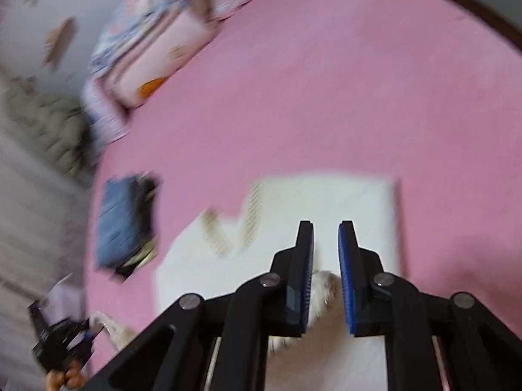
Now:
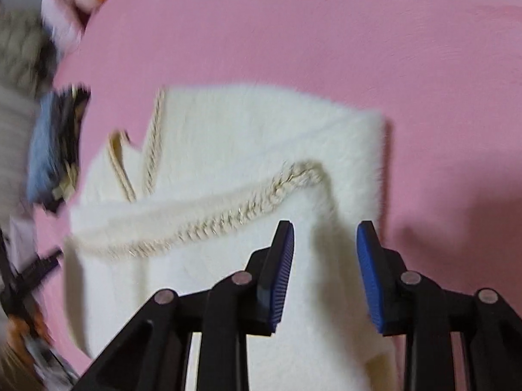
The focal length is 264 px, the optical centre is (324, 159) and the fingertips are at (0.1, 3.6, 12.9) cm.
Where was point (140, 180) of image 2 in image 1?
[236, 242]
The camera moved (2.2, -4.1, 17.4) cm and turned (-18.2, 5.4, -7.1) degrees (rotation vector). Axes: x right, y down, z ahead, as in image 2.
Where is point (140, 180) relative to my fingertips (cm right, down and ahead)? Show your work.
Match in image 1: (236, 242)
Lens distortion: too large to triangulate
Depth by eye ≈ 26.2 cm
Right of the camera ≈ -22.3 cm
Down from the camera ≈ 2.6 cm
Offset = (right, down, depth) − fingertips = (-22.3, 2.6, 26.2) − (0.1, 3.6, 12.9) = (-22.4, -1.0, 13.3) cm
Between the fingers? no
